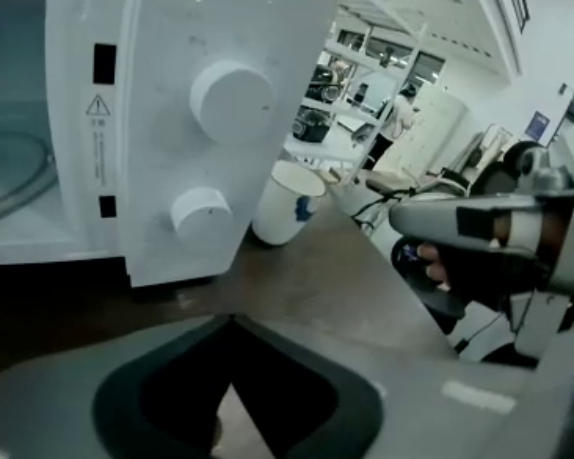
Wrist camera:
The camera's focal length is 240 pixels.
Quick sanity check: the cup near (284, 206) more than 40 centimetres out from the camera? No.
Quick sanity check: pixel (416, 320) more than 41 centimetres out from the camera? No.
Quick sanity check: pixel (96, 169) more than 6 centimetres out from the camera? Yes.
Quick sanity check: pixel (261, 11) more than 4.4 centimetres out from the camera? Yes.
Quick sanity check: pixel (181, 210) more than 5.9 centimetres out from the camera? Yes.
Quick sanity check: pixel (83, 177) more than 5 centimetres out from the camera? Yes.
